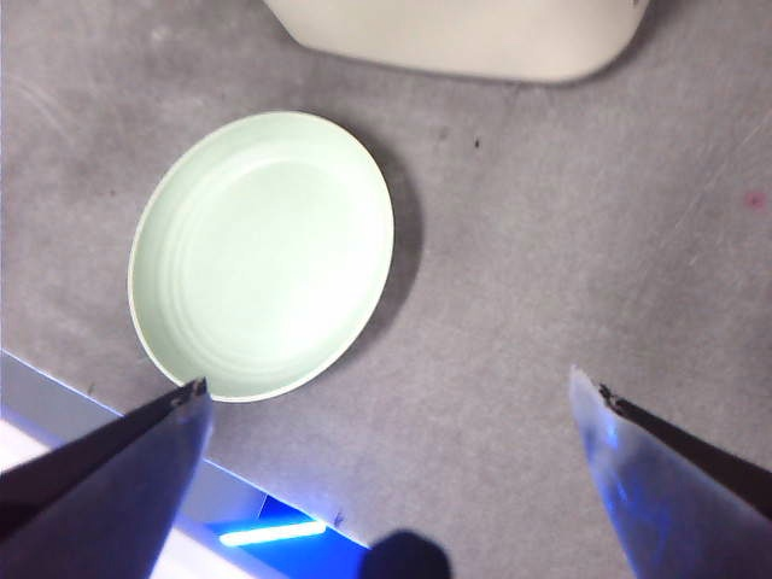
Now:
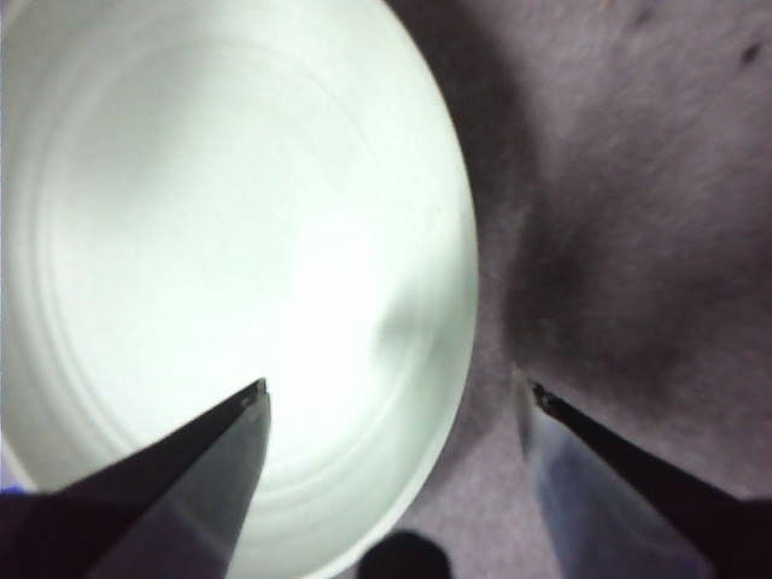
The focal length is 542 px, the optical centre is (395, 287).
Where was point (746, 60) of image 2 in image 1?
[476, 146]
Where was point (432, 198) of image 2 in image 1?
[374, 198]
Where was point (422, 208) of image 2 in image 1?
[371, 204]
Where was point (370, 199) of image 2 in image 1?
[350, 208]
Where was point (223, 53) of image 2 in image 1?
[284, 165]
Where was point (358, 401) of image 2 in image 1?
[349, 291]
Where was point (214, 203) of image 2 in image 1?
[278, 225]
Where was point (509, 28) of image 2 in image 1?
[398, 145]
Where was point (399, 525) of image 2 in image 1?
[371, 351]
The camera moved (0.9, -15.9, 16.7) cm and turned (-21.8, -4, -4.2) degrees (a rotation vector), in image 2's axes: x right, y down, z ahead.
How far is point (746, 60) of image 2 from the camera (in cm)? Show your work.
In image 1: (476, 146)
Lens distortion: small
Without the rotation = (476, 146) rotated by (21.8, 4, 4.2) degrees = (557, -107)
Parallax in x = 557 − 746 = -189 px
Pixels from centre = 557 − 395 = 162 px
Depth = (focal length × move right − pixels from centre × move ahead) / parallax = (542 × 0.9 − 162 × 16.7) / (-189) = (487.8 − 2705.4) / (-189) = -2217.6 / (-189) = 11.7 cm
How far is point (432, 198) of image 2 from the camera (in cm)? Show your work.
In image 1: (374, 198)
Lens distortion: small
Without the rotation = (374, 198) rotated by (21.8, 4, 4.2) degrees = (428, -40)
Parallax in y = -40 − 198 = -238 px
Pixels from centre = -40 − 287 = -327 px
Depth = (focal length × move down − pixels from centre × move ahead) / parallax = (542 × (-15.9) − (-327) × 16.7) / (-238) = (-8617.8 − (-5460.9)) / (-238) = -3156.9 / (-238) = 13.3 cm
